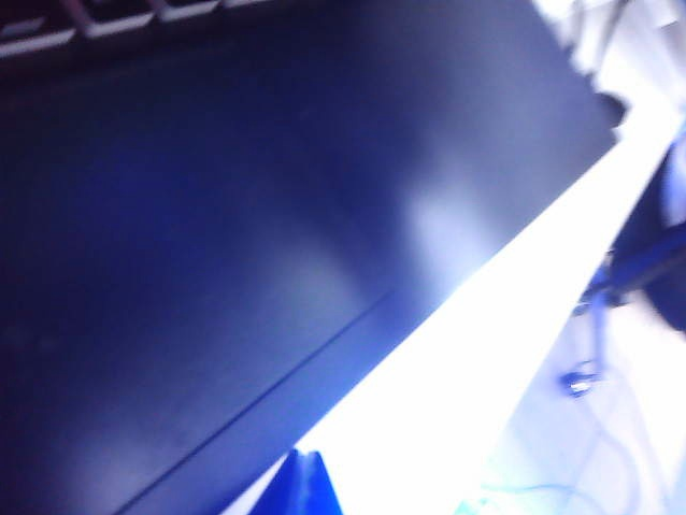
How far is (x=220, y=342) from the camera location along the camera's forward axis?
0.319 ft

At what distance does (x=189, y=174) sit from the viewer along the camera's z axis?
0.10m

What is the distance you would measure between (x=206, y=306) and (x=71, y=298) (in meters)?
0.02

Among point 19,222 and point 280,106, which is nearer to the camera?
point 19,222

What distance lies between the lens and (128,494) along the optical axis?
8.3cm

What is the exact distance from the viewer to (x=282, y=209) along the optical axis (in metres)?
0.11

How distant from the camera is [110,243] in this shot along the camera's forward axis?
0.303ft

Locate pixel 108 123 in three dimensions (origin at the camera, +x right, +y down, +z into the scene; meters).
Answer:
(-0.047, -0.027, 0.099)

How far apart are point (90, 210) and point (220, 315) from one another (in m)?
0.03

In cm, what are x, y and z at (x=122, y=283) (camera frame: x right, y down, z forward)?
(-4.1, 0.5, 9.2)

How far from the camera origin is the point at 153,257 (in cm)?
9.6

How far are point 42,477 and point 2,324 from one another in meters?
0.03

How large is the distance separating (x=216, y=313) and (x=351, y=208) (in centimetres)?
4.5

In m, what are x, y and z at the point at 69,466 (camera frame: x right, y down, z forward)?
(-0.044, 0.034, 0.080)

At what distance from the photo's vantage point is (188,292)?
0.10m

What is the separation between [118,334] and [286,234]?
0.134 feet

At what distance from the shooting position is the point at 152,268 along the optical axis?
9.5 cm

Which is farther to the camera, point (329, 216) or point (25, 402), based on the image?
point (329, 216)

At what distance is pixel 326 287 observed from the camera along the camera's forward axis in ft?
0.37
